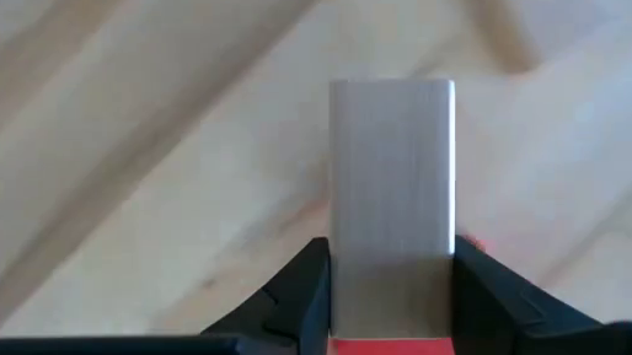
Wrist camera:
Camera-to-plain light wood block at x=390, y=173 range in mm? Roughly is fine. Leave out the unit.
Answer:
89
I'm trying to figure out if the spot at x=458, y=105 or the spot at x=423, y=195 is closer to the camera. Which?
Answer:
spot at x=423, y=195
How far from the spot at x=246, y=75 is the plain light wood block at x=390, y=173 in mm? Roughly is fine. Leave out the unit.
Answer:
71
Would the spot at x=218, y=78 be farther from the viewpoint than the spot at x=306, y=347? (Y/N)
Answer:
Y
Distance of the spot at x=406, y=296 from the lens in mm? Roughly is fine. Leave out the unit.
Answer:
90
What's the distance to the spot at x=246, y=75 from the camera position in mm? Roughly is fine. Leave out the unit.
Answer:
137
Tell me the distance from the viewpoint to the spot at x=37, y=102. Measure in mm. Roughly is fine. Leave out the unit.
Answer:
139
